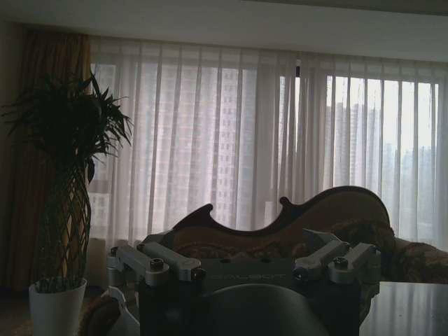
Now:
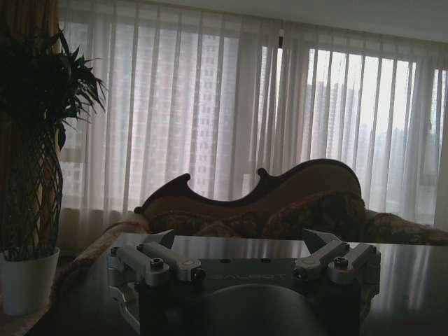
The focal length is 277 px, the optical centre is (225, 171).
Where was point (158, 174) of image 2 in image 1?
[181, 203]
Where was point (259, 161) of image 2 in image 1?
[281, 189]
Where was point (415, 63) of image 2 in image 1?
[437, 84]
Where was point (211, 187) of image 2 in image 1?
[233, 214]
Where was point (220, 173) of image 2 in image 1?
[242, 201]
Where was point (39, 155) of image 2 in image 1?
[70, 189]
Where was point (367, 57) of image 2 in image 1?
[386, 81]
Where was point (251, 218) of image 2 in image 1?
[275, 248]
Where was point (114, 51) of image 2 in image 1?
[139, 88]
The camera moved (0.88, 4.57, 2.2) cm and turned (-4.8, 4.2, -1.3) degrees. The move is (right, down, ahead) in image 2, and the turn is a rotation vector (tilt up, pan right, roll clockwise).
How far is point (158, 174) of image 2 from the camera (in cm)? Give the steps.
Same point in image 1: (181, 203)
Lens distortion: small
With the camera's turn undone = (181, 203) rotated by (4.8, -4.2, 1.3) degrees = (160, 179)
Shift in y = 179 - 174 = 5 px, too small to triangulate
Depth ≈ 251.2 cm
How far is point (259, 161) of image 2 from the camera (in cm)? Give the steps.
Same point in image 1: (281, 189)
Lens distortion: small
With the camera's turn undone = (281, 189) rotated by (4.8, -4.2, 1.3) degrees = (260, 167)
Shift in y = 167 - 161 = 6 px, too small to triangulate
Depth ≈ 263.6 cm
